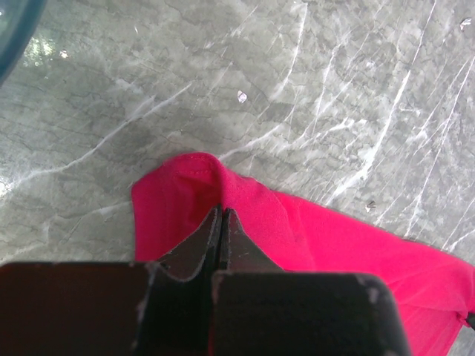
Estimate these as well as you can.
The straight-line distance between the gripper tips and the crimson cloth at column 304, row 236 is 0.106 meters.
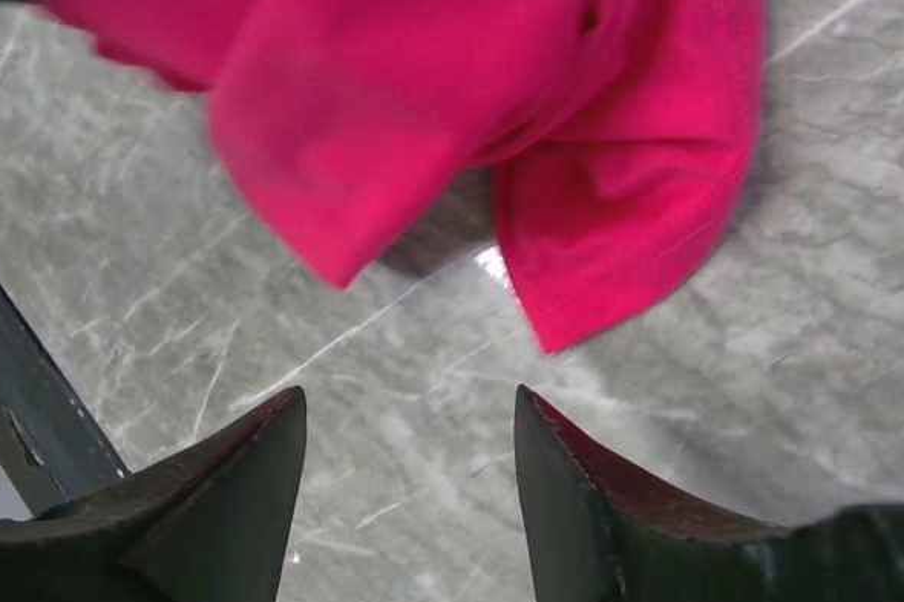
The straight-line distance between the gripper tips and the fabric at column 363, row 81 is 0.079 meters.
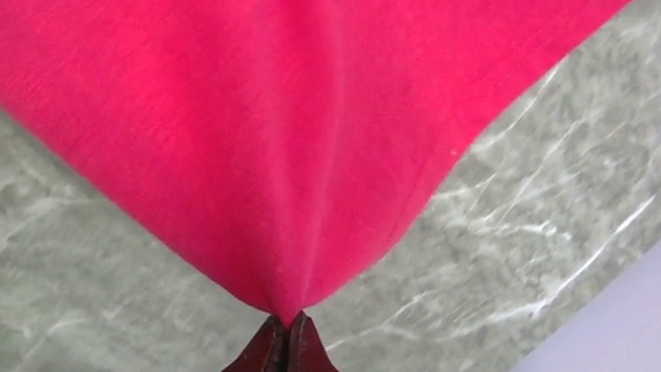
The straight-line distance between the gripper tips and the fabric at column 272, row 100 is 0.089 meters.
